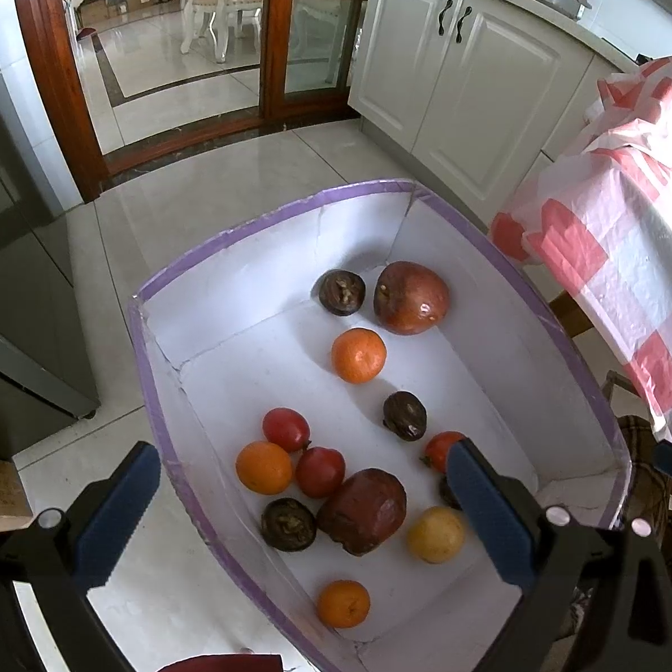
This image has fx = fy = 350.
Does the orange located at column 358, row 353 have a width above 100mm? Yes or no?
no
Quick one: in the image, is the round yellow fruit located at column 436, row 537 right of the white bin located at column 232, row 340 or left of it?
right
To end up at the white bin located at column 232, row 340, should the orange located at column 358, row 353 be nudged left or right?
left
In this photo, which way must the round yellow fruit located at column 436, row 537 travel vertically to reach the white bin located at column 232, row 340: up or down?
up
